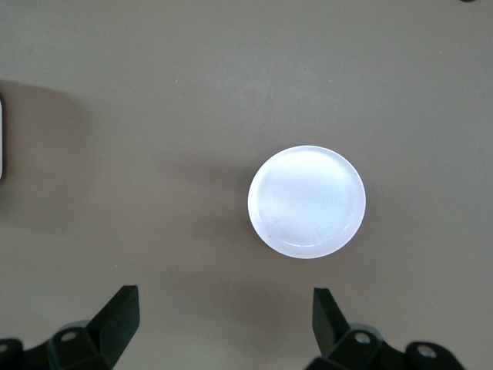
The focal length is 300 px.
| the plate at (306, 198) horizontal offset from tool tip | 109 mm right |
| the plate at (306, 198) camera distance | 486 mm |
